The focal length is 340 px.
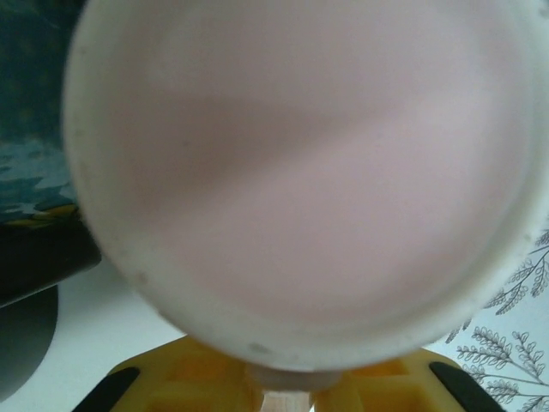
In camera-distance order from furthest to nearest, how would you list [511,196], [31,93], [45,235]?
[45,235] > [31,93] > [511,196]

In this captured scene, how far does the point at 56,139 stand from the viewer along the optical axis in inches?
2.74

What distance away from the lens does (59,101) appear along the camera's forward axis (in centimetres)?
6.5

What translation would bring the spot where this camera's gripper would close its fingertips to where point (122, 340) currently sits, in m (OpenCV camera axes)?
(-0.064, 0.019, 0.039)

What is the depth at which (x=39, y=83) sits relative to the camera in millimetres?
60

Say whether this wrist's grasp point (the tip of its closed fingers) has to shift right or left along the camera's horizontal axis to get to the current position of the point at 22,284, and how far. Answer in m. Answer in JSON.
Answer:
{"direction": "left", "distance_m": 0.063}

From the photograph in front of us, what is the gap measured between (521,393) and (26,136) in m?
0.20

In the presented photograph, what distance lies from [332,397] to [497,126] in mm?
50

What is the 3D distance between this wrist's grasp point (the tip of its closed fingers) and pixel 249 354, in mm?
57

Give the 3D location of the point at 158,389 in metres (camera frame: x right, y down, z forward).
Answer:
(-0.021, 0.032, 0.058)

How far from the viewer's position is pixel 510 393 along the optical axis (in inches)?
5.73

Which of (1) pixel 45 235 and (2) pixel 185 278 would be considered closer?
(2) pixel 185 278

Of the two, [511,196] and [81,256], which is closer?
[511,196]

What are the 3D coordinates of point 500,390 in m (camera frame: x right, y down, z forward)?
(0.098, 0.080, 0.145)

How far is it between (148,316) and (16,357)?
0.144 feet

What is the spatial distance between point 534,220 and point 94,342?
0.489ft

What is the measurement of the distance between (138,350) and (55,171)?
88mm

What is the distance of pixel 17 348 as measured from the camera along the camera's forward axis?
0.373 feet

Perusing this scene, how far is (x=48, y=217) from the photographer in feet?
0.29

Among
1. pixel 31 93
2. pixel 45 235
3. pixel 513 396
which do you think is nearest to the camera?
pixel 31 93

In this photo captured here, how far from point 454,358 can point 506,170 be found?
0.458 ft

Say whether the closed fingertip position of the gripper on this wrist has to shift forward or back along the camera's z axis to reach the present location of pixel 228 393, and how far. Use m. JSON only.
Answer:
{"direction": "back", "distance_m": 0.034}

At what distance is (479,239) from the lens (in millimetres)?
36

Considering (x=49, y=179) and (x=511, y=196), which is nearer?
(x=511, y=196)

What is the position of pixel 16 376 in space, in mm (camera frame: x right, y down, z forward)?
(-95, 62, 121)

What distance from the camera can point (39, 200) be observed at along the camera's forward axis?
0.08m

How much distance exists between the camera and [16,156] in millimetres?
66
